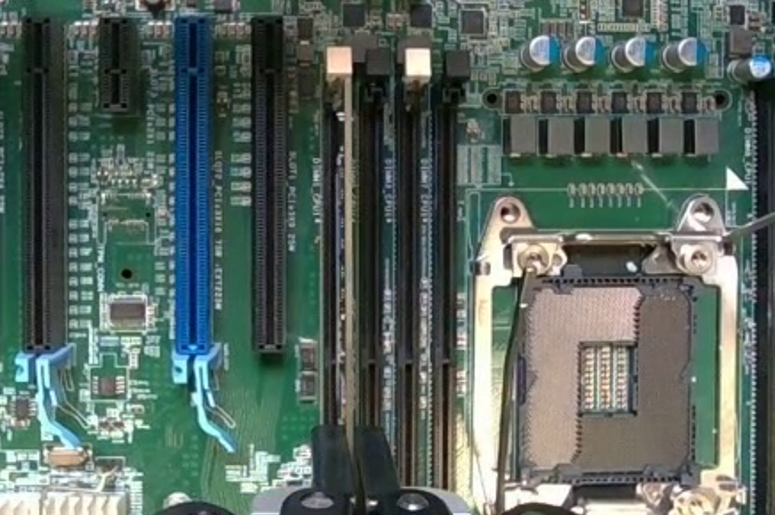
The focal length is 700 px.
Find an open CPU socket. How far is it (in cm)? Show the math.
Position in the image: (608, 366)
Endpoints: (470, 366), (736, 366)
Apparent span = 736 − 470 = 266 px
True span ≈ 7.8 cm
Distance from the camera = focal length × true span / apparent span = 700 × 7.8 / 266 = 20.5 cm
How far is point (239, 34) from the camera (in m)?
0.196
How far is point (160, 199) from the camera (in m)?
0.196
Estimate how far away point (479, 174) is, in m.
0.198
